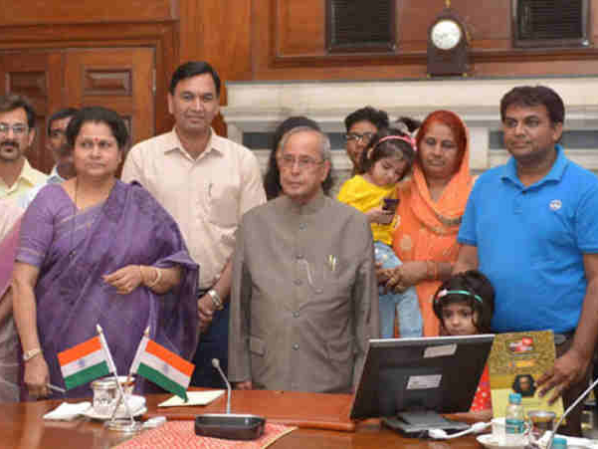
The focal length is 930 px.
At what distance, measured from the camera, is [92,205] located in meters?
3.03

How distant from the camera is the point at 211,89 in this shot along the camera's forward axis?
3496 mm

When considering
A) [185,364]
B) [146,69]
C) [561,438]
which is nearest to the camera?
[561,438]

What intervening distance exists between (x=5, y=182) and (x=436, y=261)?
6.04 ft

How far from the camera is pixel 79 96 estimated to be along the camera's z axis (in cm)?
571

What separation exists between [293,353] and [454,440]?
2.74ft

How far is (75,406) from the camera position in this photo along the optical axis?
2432 millimetres

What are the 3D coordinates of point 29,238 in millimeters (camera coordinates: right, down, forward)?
(-852, 44, 2974)

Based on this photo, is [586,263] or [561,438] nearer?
[561,438]

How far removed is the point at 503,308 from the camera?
287cm

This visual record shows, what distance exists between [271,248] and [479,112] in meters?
2.05

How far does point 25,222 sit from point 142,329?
51 centimetres

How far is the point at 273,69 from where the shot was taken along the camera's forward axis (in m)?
5.40

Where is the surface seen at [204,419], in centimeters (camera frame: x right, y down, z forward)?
(-22, 46, 219)

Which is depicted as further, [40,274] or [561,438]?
[40,274]

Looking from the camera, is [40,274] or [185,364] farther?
[40,274]

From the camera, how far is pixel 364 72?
5.24 metres

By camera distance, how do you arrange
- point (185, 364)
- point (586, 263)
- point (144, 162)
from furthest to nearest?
point (144, 162), point (586, 263), point (185, 364)

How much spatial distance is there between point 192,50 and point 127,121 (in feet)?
1.92

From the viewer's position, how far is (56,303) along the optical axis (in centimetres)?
297

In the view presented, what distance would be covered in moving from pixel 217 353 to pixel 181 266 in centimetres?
51

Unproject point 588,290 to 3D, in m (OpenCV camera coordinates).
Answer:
(0.87, 0.20, 2.80)

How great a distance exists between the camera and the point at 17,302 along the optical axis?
9.72 ft
